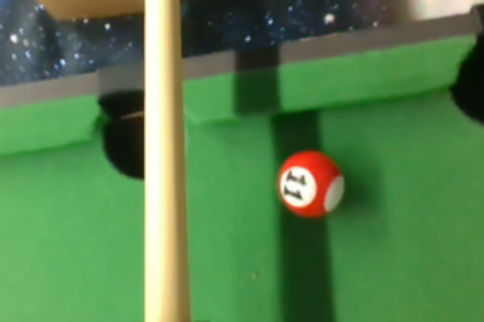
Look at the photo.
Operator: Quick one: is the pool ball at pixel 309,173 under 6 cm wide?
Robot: yep
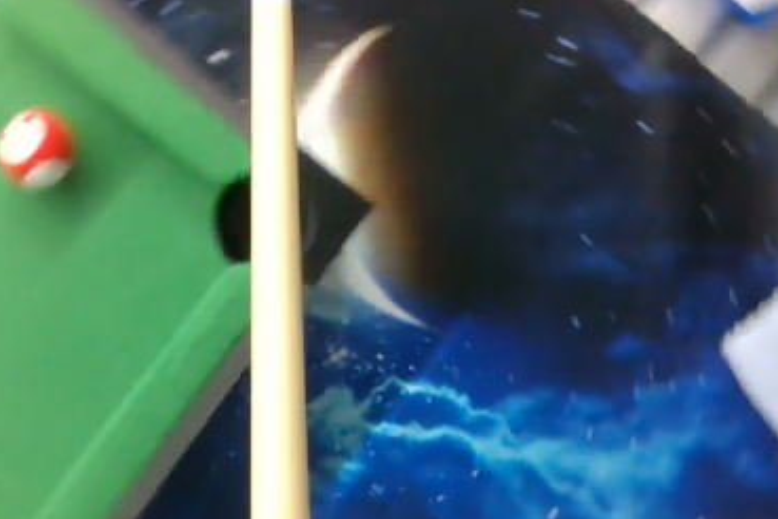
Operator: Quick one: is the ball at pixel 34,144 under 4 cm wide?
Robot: yep
